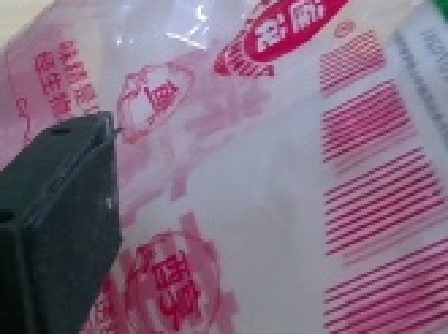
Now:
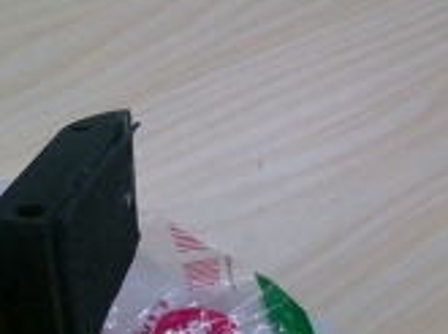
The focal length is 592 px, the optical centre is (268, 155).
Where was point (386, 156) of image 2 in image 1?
out of view
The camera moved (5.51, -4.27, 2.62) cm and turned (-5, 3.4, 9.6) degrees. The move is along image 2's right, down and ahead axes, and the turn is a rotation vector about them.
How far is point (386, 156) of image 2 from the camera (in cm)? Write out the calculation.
Same point in image 1: out of view, so can't triangulate
Estimated depth ≈ 25.2 cm
